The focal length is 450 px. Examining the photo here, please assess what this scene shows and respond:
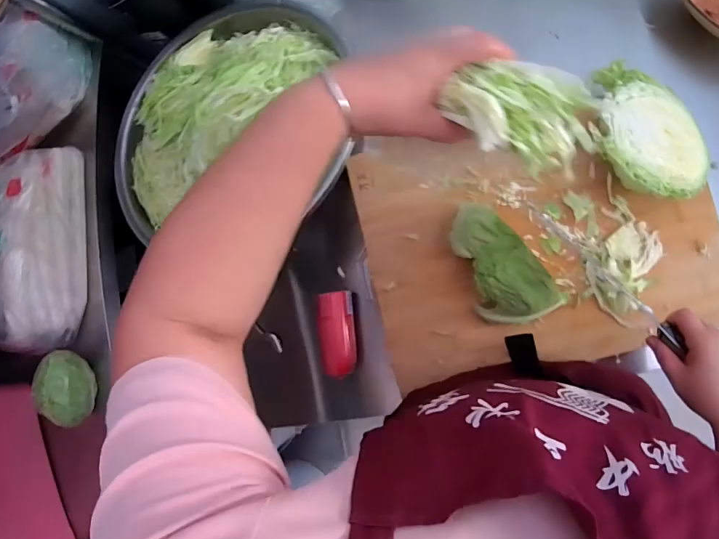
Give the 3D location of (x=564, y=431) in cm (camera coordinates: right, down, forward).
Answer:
(11.9, 9.1, 22.9)

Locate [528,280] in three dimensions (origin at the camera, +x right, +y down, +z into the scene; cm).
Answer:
(17.6, 0.8, 44.8)

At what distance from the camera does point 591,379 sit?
390 mm

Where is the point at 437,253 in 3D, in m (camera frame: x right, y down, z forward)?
(0.097, -0.021, 0.559)

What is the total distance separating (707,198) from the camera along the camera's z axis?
470mm

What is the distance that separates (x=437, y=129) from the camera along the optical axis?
30.6cm

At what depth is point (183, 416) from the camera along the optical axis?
210 millimetres

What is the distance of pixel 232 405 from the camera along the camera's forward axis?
0.777ft

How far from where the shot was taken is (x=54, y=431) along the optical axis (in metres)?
0.613

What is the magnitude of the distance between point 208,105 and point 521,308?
0.433m

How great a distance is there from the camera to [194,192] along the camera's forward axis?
0.279 m

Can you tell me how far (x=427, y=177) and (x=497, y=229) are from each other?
0.145 metres

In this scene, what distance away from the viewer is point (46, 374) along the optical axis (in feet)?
1.624

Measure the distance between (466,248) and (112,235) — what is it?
0.517 metres

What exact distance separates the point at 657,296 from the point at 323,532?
0.500m

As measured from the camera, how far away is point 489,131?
271 mm
